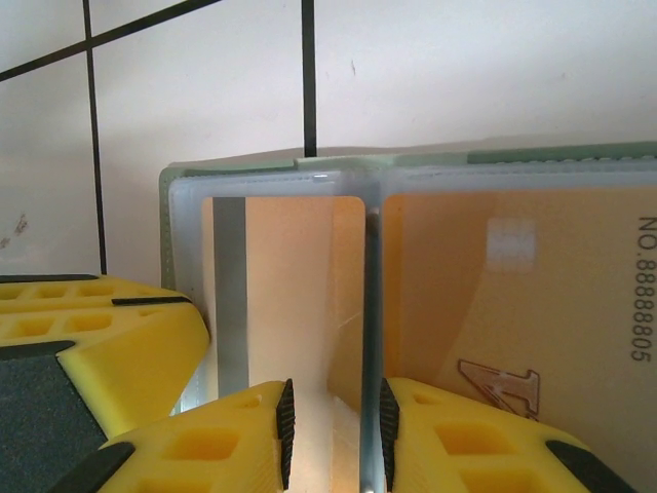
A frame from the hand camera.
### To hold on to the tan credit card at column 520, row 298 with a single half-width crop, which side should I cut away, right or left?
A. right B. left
B.

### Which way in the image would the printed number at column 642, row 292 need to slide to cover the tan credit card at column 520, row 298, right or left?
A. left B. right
A.

